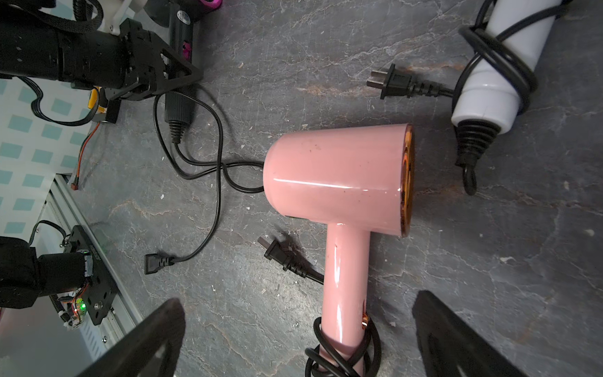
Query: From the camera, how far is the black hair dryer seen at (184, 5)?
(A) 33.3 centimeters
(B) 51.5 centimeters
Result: (A) 33.3 centimeters
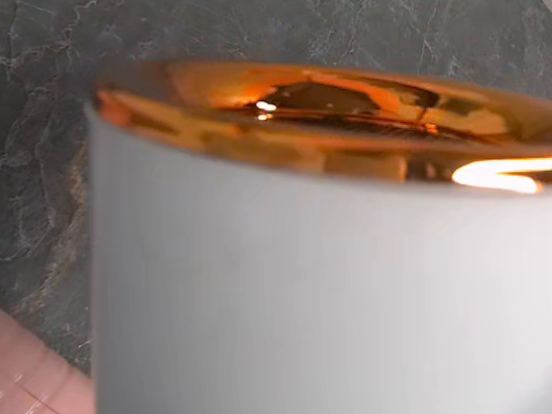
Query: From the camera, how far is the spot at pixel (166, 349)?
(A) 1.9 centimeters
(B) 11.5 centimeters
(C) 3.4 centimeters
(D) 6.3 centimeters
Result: (D) 6.3 centimeters
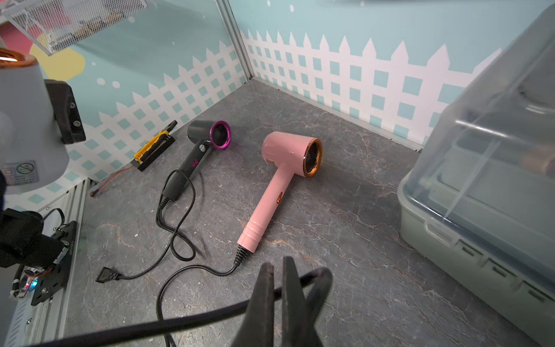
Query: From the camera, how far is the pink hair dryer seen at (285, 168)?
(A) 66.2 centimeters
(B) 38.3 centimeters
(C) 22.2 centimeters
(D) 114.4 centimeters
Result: (B) 38.3 centimeters
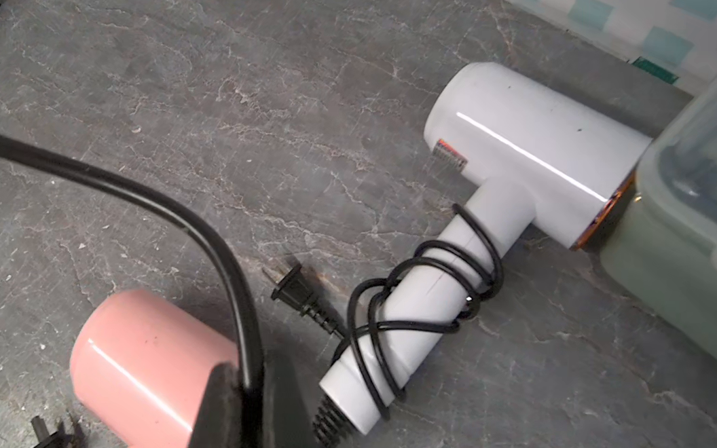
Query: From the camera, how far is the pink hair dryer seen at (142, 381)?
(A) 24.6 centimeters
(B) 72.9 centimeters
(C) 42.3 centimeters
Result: (A) 24.6 centimeters
